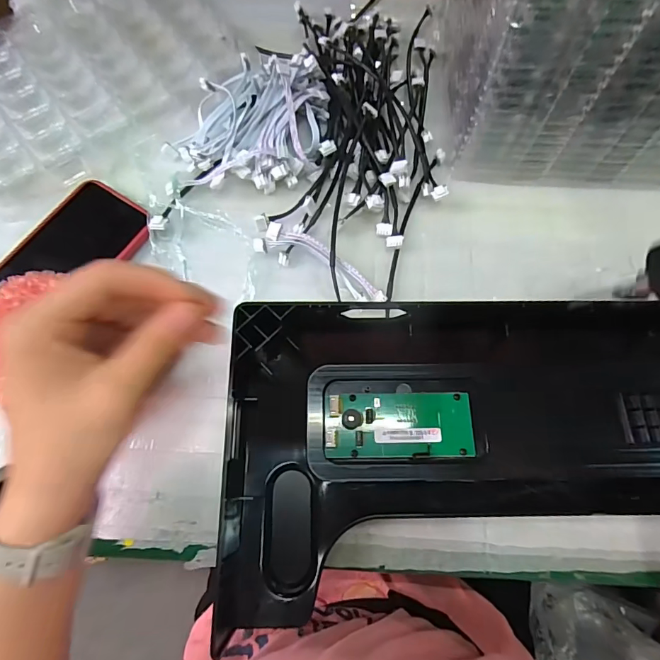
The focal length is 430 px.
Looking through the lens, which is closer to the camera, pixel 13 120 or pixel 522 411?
pixel 522 411

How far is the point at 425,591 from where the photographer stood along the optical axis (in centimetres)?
38.8

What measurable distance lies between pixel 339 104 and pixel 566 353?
301 mm

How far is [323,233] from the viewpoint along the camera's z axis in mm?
371

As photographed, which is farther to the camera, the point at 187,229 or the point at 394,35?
the point at 394,35

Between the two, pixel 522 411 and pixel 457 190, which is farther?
pixel 457 190

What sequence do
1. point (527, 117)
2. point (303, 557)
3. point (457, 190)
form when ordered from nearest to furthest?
point (303, 557), point (527, 117), point (457, 190)

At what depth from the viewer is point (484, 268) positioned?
0.371 m

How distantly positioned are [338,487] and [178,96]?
375 millimetres

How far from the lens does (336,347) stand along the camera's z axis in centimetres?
34.9

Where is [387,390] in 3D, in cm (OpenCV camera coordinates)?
(4.5, 4.7, 32.9)

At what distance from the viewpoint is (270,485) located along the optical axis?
11.77 inches

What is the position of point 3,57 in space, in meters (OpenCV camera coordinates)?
(-0.326, -0.272, 0.427)

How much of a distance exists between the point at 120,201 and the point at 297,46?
24.9 centimetres

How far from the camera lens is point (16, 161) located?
1.231ft

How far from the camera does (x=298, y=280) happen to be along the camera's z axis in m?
0.363

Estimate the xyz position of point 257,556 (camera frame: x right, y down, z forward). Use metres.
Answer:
(-0.047, 0.148, 0.279)

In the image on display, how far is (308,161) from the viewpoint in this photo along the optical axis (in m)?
0.382

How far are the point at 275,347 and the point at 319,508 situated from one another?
12.1 centimetres

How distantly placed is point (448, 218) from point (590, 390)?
0.604 ft

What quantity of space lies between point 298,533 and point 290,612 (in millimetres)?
46

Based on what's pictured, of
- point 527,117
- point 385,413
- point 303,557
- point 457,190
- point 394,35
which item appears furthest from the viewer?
point 394,35

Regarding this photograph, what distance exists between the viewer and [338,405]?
31.6 centimetres
